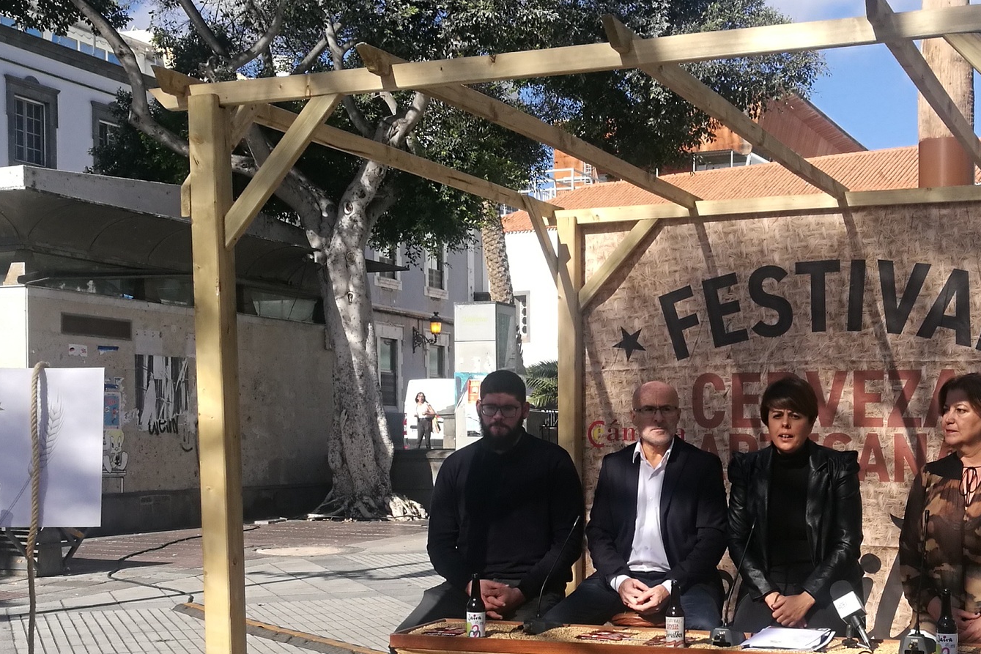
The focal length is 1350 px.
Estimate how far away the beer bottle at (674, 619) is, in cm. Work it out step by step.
Edges: (674, 597), (674, 647)
Physical size ≈ 17.3 cm
Apparent size = 647 - 597 = 50 px
Distance = focal length * physical size / apparent size = 1350 * 17.3 / 50 = 467.1 cm
